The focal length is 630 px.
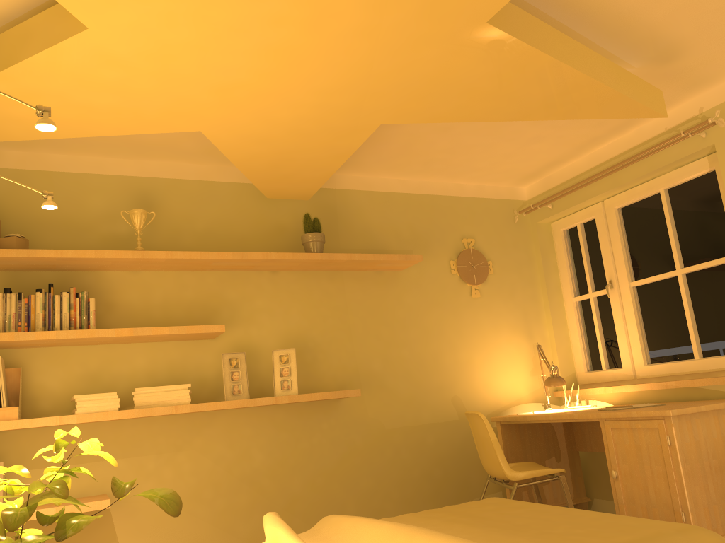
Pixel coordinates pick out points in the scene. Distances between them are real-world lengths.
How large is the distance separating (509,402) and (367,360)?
44.1 inches

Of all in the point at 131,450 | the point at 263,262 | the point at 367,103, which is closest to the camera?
the point at 367,103

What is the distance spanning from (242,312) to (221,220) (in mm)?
571

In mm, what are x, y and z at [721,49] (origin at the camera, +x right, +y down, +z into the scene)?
(1750, -1084, 3058)

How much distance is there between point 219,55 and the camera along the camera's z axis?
2241 millimetres

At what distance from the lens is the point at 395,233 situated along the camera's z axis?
4.28m

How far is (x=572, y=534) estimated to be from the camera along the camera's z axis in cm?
197

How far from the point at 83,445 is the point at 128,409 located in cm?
211

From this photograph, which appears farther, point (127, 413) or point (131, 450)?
point (131, 450)

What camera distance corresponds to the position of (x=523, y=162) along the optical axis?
14.2 feet

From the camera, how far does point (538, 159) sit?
14.1 ft

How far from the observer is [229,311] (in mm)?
3672

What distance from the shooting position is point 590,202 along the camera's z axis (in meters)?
4.37

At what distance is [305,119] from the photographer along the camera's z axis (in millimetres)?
2798

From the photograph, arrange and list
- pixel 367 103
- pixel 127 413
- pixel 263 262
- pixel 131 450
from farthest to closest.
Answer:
pixel 263 262, pixel 131 450, pixel 127 413, pixel 367 103

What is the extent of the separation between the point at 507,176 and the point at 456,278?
0.85 meters

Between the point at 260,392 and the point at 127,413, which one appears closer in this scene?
the point at 127,413

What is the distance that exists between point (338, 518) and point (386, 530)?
0.41 m

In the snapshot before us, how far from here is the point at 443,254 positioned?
4411 millimetres

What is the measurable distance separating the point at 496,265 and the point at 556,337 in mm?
687

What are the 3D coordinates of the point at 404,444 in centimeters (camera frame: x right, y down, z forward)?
(26, 109, 395)

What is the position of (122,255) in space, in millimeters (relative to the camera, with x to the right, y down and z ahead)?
(-1220, -81, 3196)
